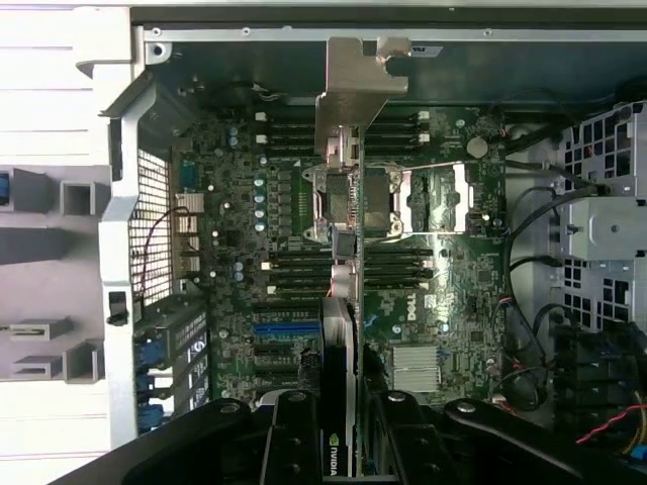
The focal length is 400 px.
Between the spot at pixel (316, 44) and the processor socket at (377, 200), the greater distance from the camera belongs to the processor socket at (377, 200).
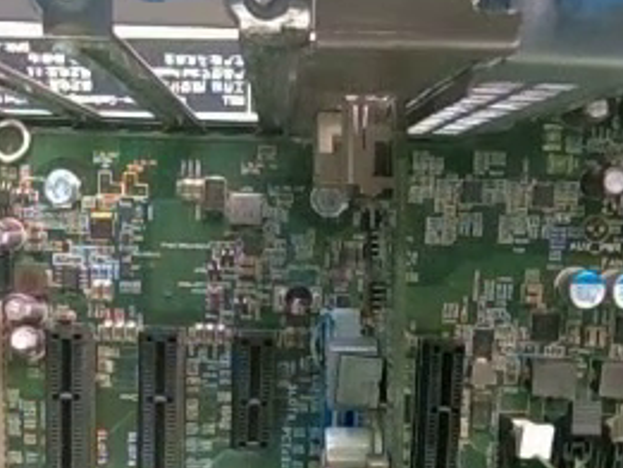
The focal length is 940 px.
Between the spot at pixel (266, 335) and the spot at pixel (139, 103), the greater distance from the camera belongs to the spot at pixel (266, 335).
